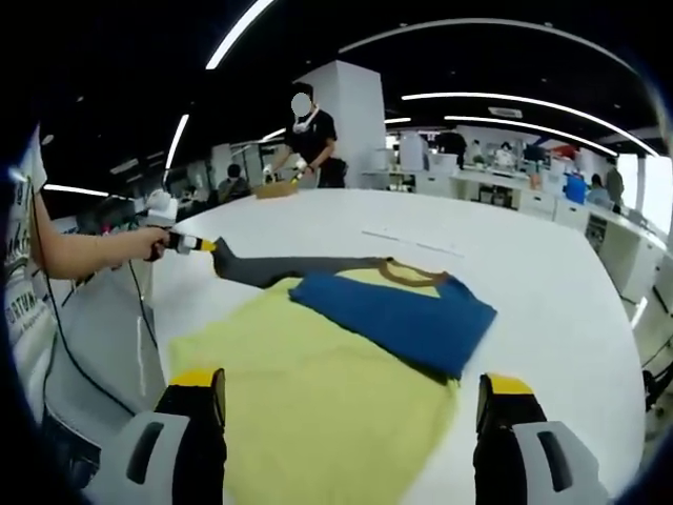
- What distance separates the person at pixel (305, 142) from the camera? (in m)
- 1.475 m
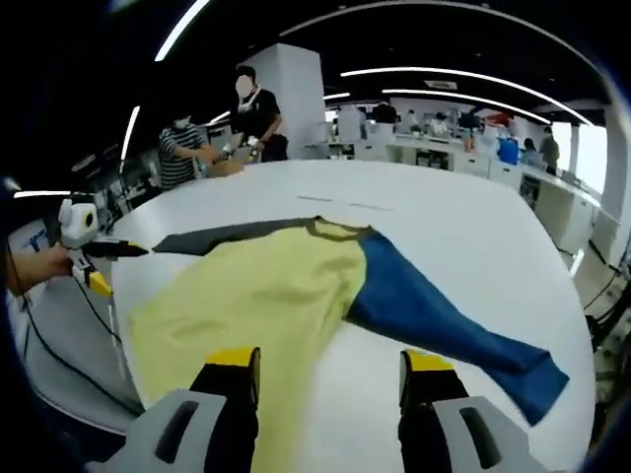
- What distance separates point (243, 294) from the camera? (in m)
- 0.278 m
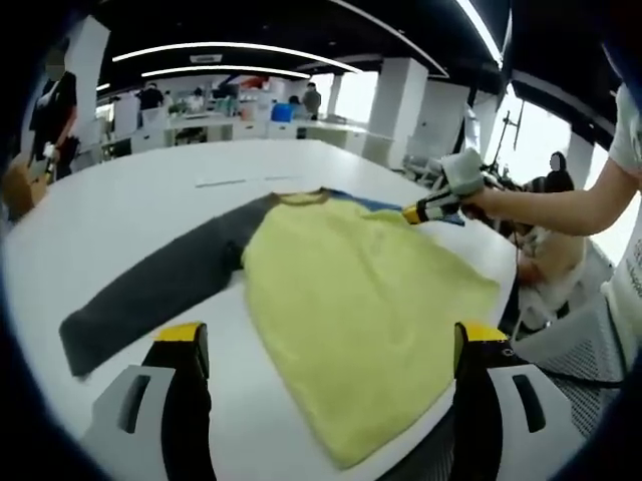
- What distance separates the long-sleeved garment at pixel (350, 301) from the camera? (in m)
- 0.234 m
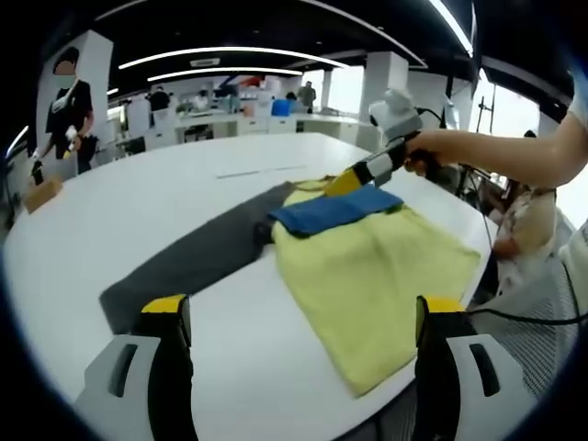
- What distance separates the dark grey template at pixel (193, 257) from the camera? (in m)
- 0.249 m
